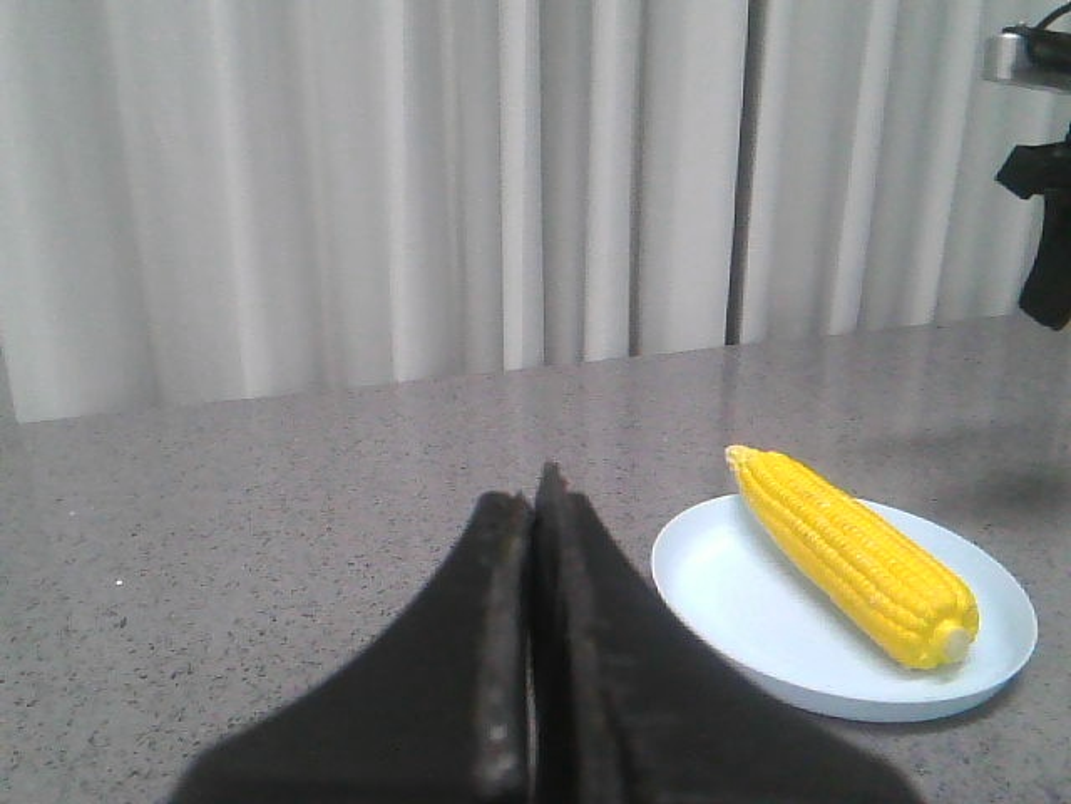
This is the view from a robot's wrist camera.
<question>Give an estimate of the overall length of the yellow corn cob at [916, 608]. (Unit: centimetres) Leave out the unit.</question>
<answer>17.8</answer>
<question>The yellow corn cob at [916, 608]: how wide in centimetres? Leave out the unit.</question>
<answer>4.8</answer>
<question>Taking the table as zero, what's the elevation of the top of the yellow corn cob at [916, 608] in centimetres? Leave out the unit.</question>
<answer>4.9</answer>
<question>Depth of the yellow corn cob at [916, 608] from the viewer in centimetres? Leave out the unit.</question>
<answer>37.2</answer>
